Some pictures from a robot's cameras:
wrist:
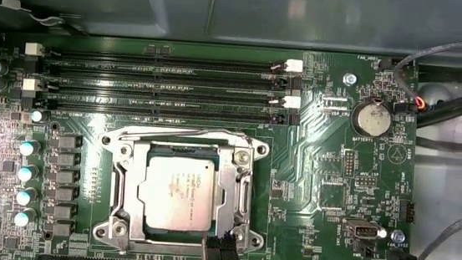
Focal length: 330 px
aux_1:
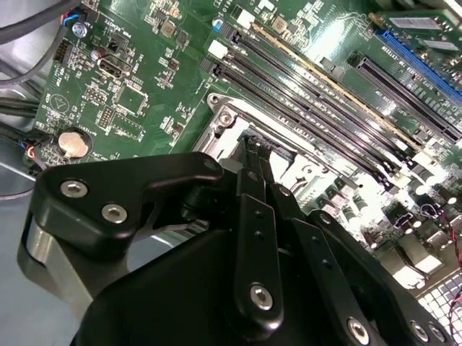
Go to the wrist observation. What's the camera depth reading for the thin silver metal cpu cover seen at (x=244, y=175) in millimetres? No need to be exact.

195 mm.

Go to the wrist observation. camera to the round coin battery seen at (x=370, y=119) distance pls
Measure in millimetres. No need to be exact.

197 mm.

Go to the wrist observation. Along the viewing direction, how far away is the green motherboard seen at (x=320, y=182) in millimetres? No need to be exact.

202 mm.

